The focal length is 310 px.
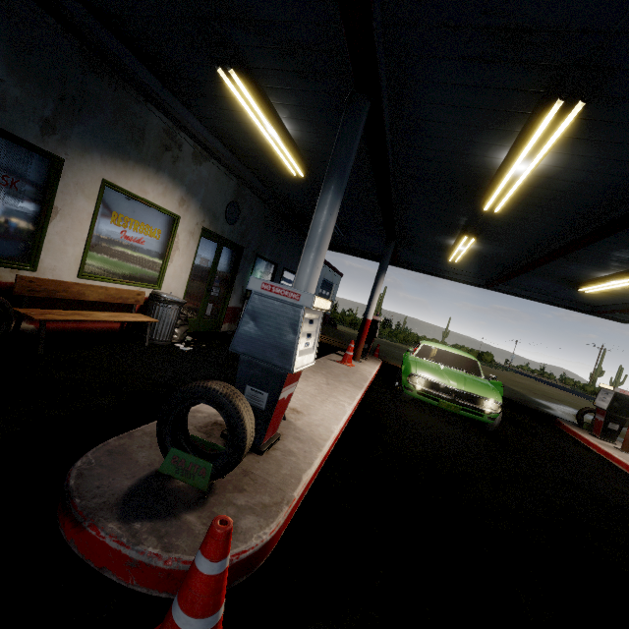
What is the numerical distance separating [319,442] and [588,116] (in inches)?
174

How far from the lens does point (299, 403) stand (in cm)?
451

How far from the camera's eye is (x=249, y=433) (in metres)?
2.18

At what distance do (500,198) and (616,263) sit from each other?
3.94 metres

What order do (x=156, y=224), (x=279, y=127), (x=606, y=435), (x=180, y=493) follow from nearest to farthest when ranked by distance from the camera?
(x=180, y=493) → (x=279, y=127) → (x=156, y=224) → (x=606, y=435)

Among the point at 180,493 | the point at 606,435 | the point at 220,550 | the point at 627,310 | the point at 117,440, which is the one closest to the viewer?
the point at 220,550

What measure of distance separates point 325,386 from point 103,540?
4380 mm

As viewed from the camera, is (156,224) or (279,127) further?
(156,224)

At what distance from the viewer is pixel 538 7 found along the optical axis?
2393mm

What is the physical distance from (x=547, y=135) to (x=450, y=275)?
31.7ft

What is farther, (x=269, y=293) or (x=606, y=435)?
(x=606, y=435)

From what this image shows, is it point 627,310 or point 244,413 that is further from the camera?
point 627,310

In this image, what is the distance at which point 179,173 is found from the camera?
241 inches

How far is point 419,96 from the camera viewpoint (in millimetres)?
3672

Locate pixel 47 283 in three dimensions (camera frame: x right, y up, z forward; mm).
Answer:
(-3709, 430, 4371)

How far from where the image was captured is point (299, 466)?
9.39ft

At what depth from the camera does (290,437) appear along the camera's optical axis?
3.37 m

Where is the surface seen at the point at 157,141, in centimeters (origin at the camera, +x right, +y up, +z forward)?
(-274, 303, 549)

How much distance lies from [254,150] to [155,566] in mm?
6871

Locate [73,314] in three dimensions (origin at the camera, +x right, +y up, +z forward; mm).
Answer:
(-3539, 7, 4613)

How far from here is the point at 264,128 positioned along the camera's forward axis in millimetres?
5242

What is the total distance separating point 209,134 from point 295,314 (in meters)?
5.46

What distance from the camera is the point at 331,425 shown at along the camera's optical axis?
13.3 ft
